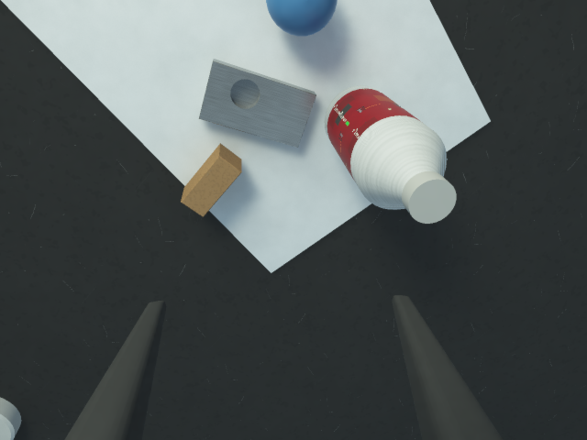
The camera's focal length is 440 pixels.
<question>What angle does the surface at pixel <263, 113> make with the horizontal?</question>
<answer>about 0 degrees</answer>
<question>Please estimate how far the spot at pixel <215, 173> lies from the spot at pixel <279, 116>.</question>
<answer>about 7.9 cm</answer>
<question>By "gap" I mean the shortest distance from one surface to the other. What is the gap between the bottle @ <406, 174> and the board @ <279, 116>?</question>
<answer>about 1.8 cm</answer>
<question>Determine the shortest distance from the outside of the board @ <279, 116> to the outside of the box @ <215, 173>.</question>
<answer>about 2.1 cm</answer>
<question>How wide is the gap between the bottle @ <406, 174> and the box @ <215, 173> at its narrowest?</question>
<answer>about 8.7 cm</answer>
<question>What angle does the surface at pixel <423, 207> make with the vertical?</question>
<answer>about 90 degrees</answer>
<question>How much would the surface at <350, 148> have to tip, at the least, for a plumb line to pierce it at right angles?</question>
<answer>about 90 degrees</answer>
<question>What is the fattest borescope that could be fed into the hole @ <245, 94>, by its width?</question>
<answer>about 2.6 cm</answer>
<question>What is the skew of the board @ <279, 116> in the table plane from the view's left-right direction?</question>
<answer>about 19 degrees</answer>
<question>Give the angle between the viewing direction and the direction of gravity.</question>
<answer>about 29 degrees</answer>
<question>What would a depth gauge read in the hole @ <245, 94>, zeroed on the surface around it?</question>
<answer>about 1.1 cm</answer>
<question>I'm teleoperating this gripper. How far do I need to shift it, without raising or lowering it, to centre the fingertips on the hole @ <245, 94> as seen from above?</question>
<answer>about 1.2 cm</answer>
